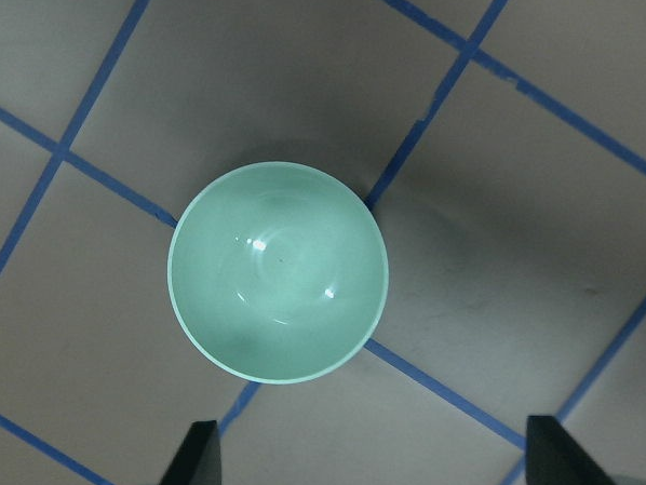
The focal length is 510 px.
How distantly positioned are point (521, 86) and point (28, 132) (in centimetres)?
37.5

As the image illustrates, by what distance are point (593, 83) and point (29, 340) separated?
19.10 inches

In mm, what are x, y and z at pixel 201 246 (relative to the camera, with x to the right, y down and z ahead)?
(-85, 3, 357)

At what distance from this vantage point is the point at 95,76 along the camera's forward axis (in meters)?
0.387

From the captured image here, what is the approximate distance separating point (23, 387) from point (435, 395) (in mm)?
347

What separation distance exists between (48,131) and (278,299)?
222 millimetres

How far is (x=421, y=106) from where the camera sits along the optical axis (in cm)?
37.4

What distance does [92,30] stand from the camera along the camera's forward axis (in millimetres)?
380

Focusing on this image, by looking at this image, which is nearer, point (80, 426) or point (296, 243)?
point (296, 243)

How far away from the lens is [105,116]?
15.44 inches

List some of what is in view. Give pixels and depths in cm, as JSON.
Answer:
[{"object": "green bowl", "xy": [279, 271], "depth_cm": 38.4}]

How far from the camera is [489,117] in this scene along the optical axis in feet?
1.210

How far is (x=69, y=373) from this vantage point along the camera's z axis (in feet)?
1.407

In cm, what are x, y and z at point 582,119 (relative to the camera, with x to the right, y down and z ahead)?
(18.8, -8.9, 36.1)

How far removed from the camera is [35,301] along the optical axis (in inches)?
16.59

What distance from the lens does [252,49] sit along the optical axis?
1.230ft

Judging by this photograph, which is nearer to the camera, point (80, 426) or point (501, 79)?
point (501, 79)

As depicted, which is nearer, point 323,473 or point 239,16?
point 239,16
